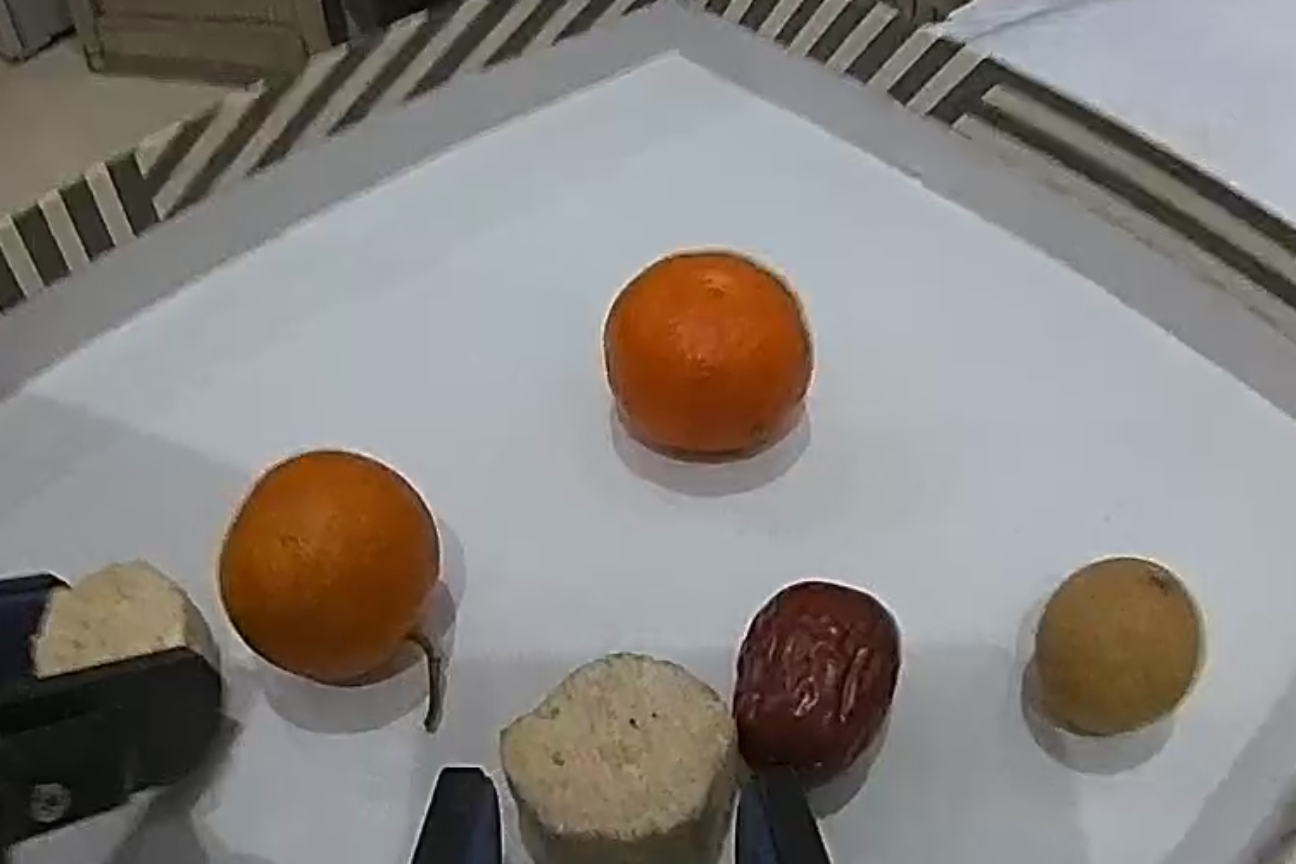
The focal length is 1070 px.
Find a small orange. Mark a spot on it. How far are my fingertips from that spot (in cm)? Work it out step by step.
Where the fingertips would meet: at (605, 831), depth ≈ 12.9 cm
Small orange: at (710, 344), depth ≈ 16.1 cm
Ahead = object depth - fingertip depth = 16.1 - 12.9 = 3.2 cm
Right of the fingertips ≈ 1.6 cm
Down from the fingertips ≈ -6.6 cm
Distance = √(ahead² + right² + down²) = √(3.2² + 1.6² + (-6.6)²) = 7.5 cm
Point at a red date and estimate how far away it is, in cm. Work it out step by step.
Position in the image: (815, 669)
Edges: (738, 664), (892, 695)
Size in pixels = √((892 - 738)² + (695 - 664)²) = 157 px
Physical size ≈ 2.1 cm
Distance = focal length · physical size / size in pixels = 1070 · 2.1 / 157 = 14.3 cm
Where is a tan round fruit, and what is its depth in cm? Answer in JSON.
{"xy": [1122, 632], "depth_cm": 12.9}
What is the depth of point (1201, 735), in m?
0.140
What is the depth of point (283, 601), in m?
0.137
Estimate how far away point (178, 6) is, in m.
1.850
